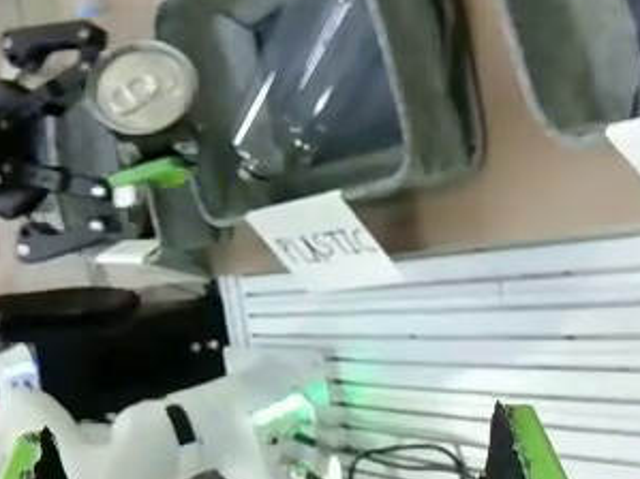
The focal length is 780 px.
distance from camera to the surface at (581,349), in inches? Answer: 27.2 inches
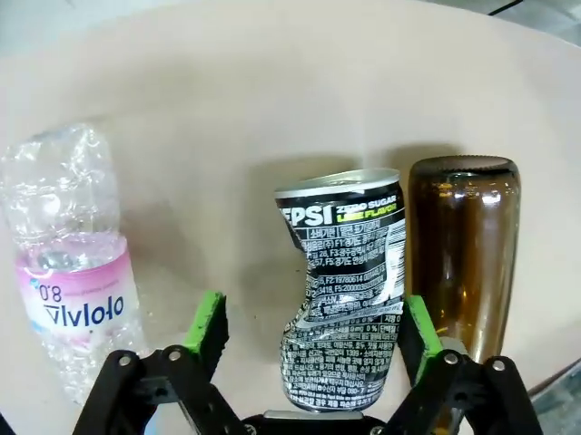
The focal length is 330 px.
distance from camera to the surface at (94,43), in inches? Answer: 4.8 inches
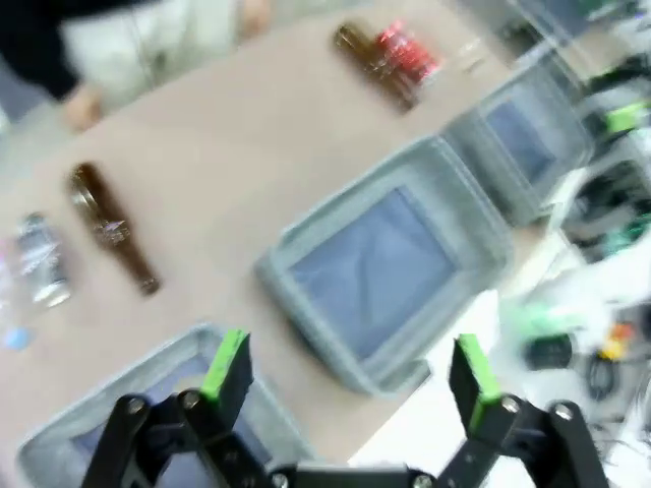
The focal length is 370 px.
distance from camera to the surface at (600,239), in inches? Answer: 68.7 inches
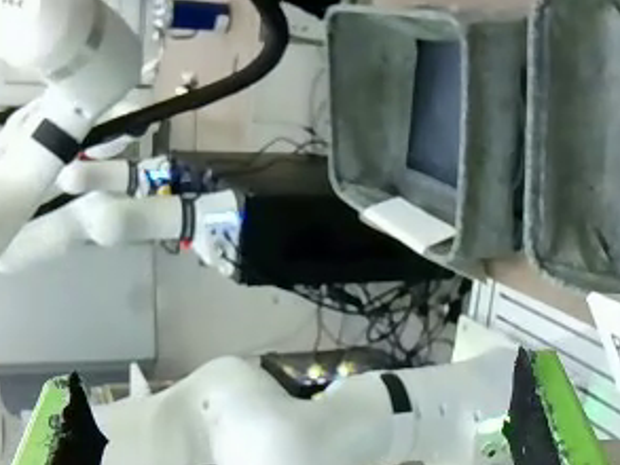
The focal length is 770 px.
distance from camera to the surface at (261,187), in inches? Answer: 74.1 inches
